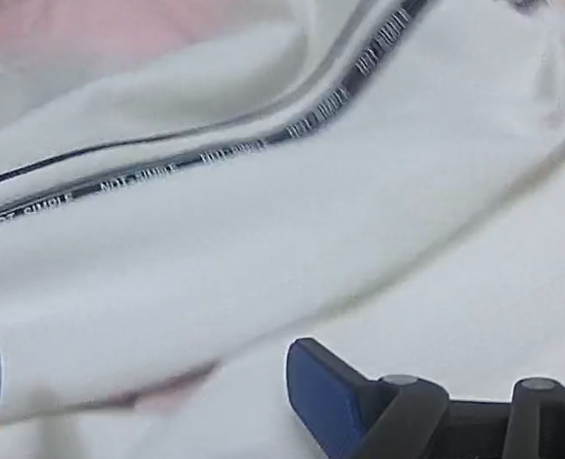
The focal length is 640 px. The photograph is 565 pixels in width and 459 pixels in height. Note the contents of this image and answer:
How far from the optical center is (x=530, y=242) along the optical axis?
0.825ft

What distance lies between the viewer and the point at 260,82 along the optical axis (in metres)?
0.324

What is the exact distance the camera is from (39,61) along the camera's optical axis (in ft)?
1.338

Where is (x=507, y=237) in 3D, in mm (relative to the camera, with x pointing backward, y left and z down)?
(-255, -95, 4)

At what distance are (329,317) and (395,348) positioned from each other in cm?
2.8

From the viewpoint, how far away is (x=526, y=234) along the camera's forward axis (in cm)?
25.5

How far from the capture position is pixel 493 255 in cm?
24.8

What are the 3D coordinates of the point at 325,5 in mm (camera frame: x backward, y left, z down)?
(-335, -27, -121)

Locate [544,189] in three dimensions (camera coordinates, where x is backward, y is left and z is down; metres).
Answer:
(-0.275, -0.121, -0.017)

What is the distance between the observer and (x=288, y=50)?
32.7 cm

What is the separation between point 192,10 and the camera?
1.389 feet

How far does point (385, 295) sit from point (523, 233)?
69 millimetres

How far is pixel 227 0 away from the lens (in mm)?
432

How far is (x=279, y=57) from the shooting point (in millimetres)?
326
